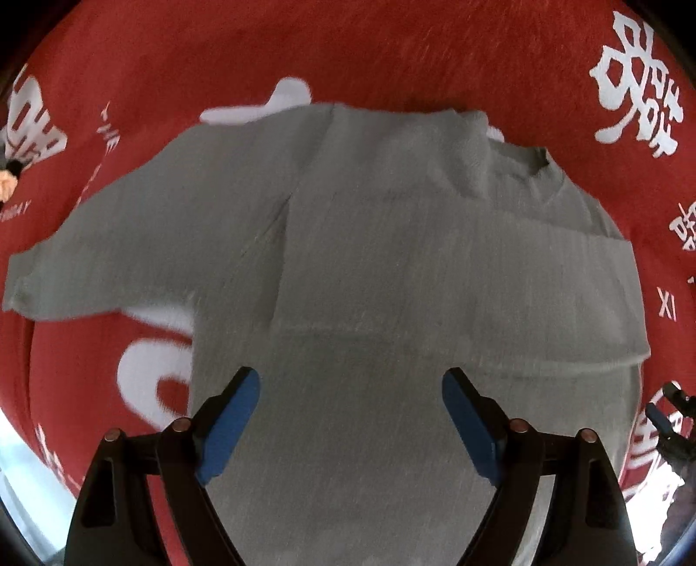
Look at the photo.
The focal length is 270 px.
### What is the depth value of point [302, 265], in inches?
Around 5.8 inches

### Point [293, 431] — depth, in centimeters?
Around 12.6 centimeters

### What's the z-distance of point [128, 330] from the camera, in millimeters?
Around 138 millimeters

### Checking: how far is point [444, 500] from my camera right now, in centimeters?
Around 12.1 centimeters

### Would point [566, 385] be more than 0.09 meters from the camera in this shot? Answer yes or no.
Yes

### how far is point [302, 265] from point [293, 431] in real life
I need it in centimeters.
Around 9.0 centimeters

